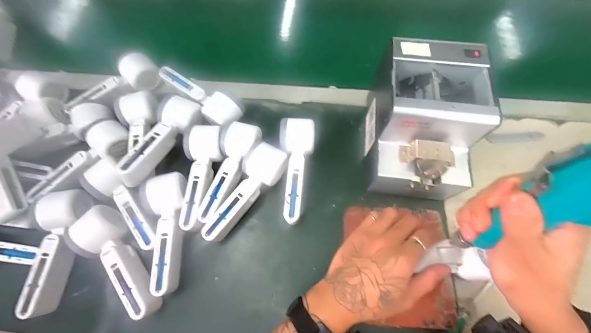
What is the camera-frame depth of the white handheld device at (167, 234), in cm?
36.7
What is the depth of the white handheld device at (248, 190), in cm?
38.9
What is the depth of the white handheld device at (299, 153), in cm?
39.9
